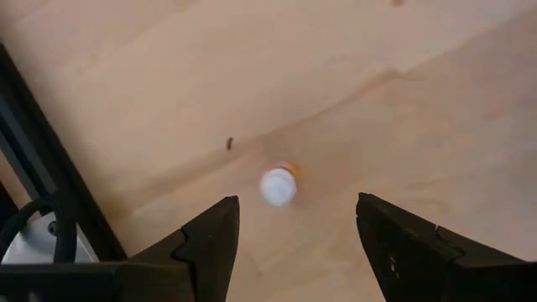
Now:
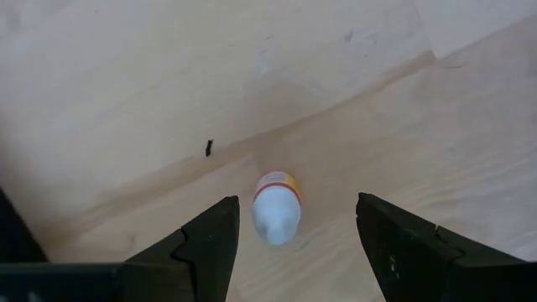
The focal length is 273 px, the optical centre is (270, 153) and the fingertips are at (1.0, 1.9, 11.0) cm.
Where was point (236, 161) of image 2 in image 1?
[250, 153]
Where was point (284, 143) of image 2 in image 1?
[287, 139]
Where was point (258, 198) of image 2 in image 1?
[267, 181]
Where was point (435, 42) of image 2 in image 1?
[398, 60]
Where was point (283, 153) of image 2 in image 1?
[286, 147]
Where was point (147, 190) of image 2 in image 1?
[183, 175]
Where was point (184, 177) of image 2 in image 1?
[210, 166]
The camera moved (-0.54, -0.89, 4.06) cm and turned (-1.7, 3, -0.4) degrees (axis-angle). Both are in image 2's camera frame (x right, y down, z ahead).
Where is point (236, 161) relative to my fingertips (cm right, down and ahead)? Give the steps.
Match in image 1: (250, 153)
Lens distortion: small
Corrected for the turn = (250, 153) rotated by (1.7, -3, 0.4) degrees = (236, 145)
Disparity in y = 145 - 161 = -16 px
Pixels from centre = 145 - 153 = -8 px
Depth = (focal length * move down - pixels from centre * move ahead) / disparity = (273 * (-0.89) - (-8) * 4.06) / (-16) = (-242.97 - (-32.48)) / (-16) = -210.49 / (-16) = 13.2 cm
Right of the camera = (x - centre x) * depth / focal length = (236 - 270) * 13.2 / 273 = -1.6 cm
Down from the camera = (y - centre y) * depth / focal length = (161 - 153) * 13.2 / 273 = 0.4 cm
Offset = (right, down, depth) - fingertips = (-1.6, 0.4, 13.2) - (1.0, 1.9, 11.0) = (-2.6, -1.5, 2.2) cm
Between the fingers? no
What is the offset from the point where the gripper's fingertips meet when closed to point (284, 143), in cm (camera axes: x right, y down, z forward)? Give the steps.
Match in image 1: (287, 139)
Lens distortion: small
Corrected for the turn = (287, 139) rotated by (1.7, -3, 0.4) degrees = (273, 131)
Disparity in y = 131 - 143 = -12 px
Pixels from centre = 131 - 153 = -22 px
Depth = (focal length * move down - pixels from centre * move ahead) / disparity = (273 * (-0.89) - (-22) * 4.06) / (-12) = (-242.97 - (-89.32)) / (-12) = -153.65 / (-12) = 12.8 cm
Right of the camera = (x - centre x) * depth / focal length = (284 - 270) * 12.8 / 273 = 0.7 cm
Down from the camera = (y - centre y) * depth / focal length = (143 - 153) * 12.8 / 273 = -0.5 cm
Offset = (right, down, depth) - fingertips = (0.7, -0.5, 12.8) - (1.0, 1.9, 11.0) = (-0.3, -2.4, 1.8) cm
Between the fingers? no
